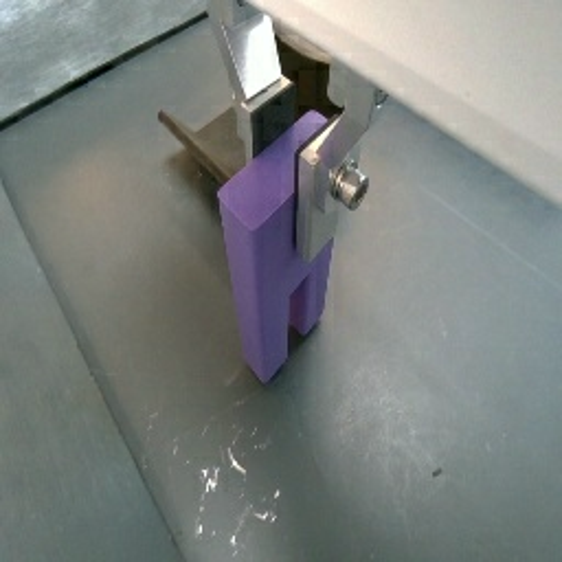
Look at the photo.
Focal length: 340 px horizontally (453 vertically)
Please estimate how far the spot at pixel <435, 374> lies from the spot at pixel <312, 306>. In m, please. 0.078 m or so.
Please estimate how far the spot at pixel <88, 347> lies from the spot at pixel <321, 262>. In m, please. 0.156 m or so.
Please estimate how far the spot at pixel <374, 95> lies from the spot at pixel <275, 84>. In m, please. 0.053 m or so.
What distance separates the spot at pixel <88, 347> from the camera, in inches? About 8.7 in from the camera.
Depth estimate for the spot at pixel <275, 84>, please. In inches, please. 5.5 in or so.
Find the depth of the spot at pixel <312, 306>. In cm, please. I'd say 20.4 cm.
